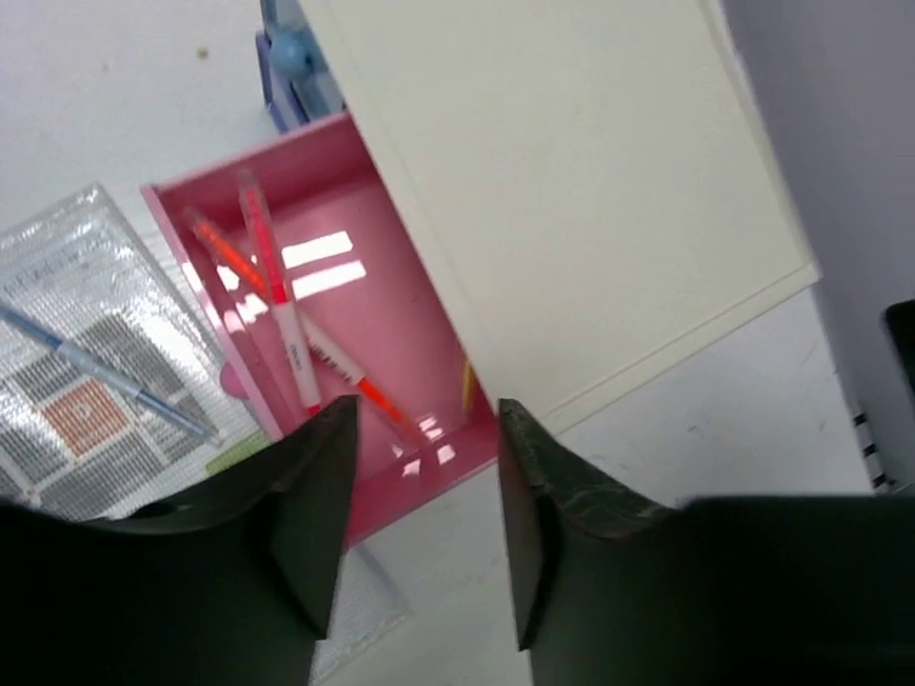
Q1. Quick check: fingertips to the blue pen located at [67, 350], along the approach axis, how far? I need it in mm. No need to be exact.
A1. 113

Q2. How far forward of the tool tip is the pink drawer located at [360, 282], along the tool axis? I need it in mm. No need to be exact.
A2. 120

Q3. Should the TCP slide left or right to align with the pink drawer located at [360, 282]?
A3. left

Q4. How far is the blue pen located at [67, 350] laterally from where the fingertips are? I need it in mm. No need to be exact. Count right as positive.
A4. -208

